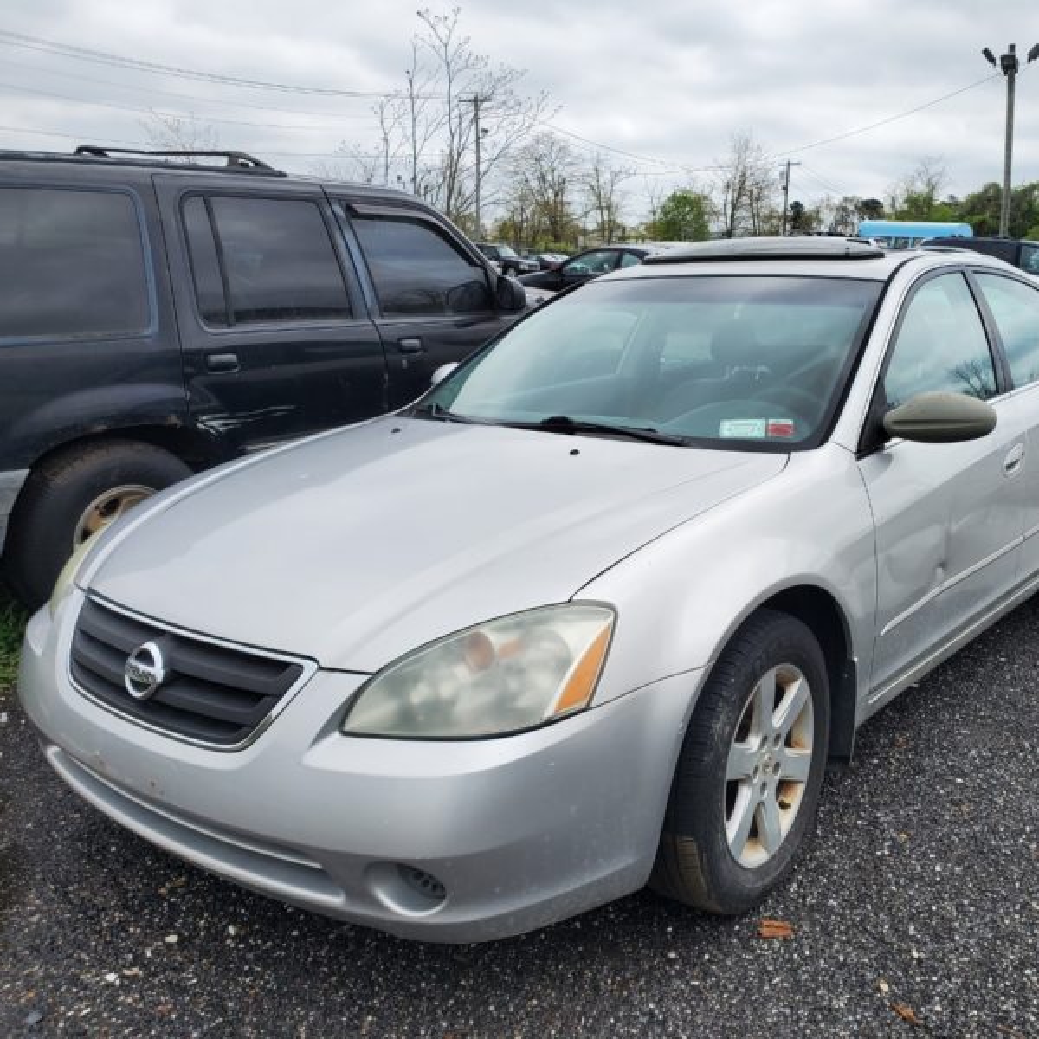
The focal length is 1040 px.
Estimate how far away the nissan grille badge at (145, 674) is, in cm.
200.5
